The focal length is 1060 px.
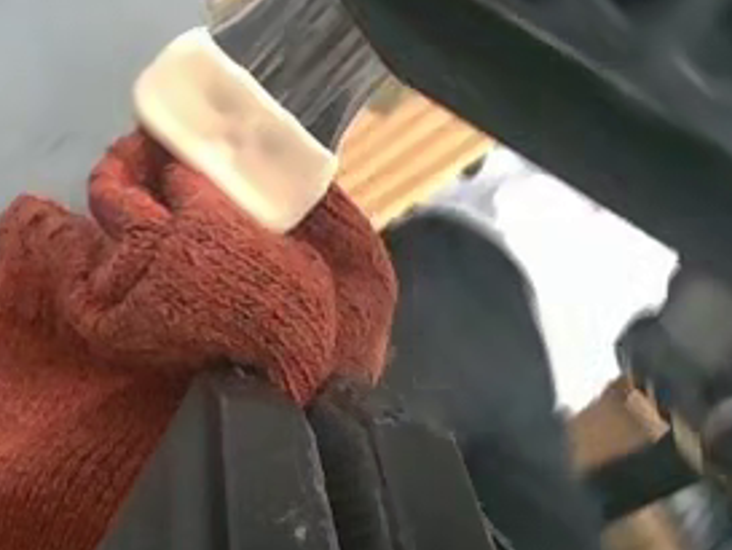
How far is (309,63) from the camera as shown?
0.120m

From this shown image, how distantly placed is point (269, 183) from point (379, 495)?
39 millimetres

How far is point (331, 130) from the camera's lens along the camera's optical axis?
12.3 centimetres

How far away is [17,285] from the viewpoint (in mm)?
104

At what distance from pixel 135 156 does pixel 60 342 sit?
0.068 ft

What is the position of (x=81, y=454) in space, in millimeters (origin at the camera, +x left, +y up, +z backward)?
(27, -17, -96)

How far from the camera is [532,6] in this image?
72 mm

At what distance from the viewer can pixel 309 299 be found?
9.6 centimetres

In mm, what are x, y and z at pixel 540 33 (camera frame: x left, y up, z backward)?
(-11, 16, -73)

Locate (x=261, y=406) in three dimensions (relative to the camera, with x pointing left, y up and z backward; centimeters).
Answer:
(0.8, -1.0, -8.2)

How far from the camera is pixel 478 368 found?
98.9 cm

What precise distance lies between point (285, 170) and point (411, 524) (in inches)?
1.69

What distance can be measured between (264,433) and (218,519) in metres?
0.011

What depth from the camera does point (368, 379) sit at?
0.349ft

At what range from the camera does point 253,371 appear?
0.091 meters

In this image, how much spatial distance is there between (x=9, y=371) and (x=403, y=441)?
0.043m

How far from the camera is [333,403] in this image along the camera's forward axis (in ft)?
0.298
